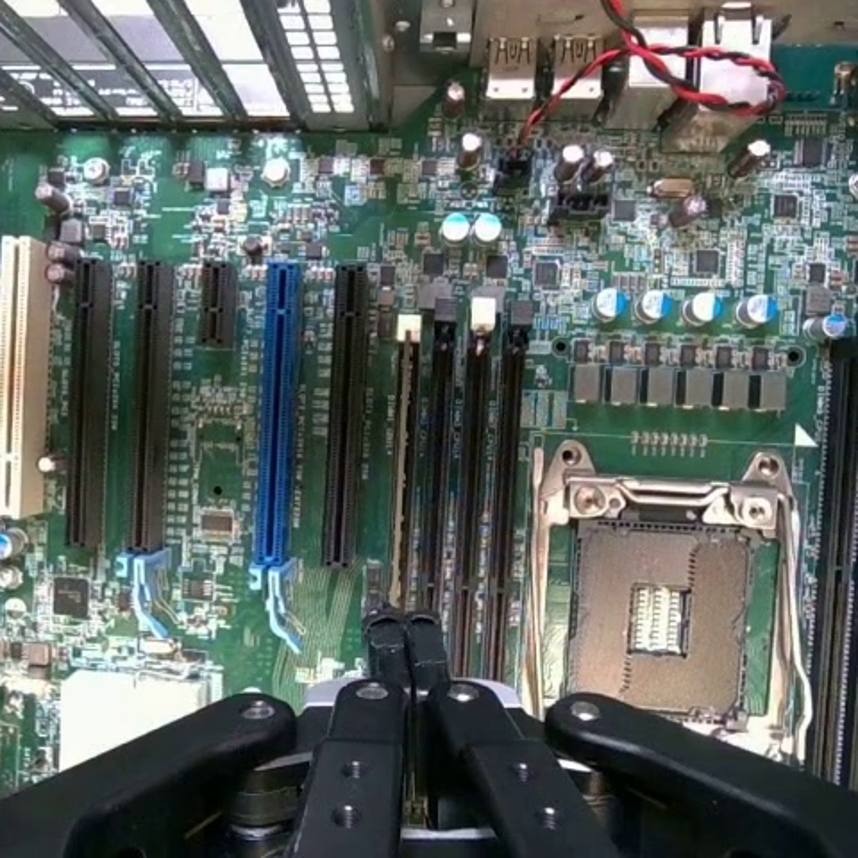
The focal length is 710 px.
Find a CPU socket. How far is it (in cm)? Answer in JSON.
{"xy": [665, 617], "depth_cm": 20.5}
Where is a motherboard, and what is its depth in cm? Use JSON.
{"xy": [222, 447], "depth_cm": 22.0}
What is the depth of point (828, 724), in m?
0.199
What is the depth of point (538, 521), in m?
0.207
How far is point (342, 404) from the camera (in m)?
0.206
